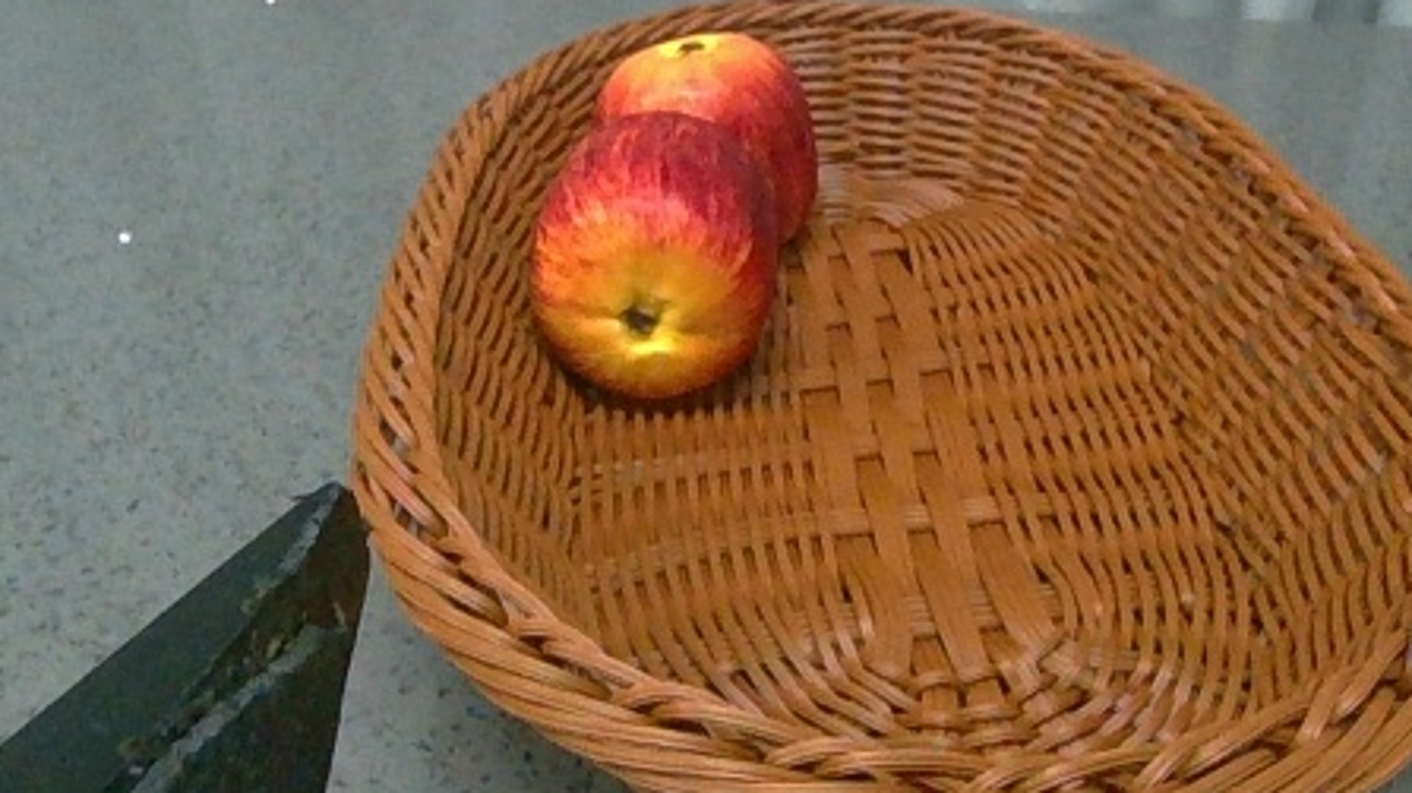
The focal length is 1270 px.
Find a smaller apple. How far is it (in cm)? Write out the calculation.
Pixel: (721, 77)
Opposite edges: (636, 52), (816, 169)
Span in pixels = sqrt((816 - 636)**2 + (169 - 52)**2) = 215 px
True span ~ 6.5 cm
Distance = focal length * true span / span in pixels = 1270 * 6.5 / 215 = 38.4 cm
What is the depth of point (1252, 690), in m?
0.252
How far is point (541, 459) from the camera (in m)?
0.298
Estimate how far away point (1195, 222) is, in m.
0.369
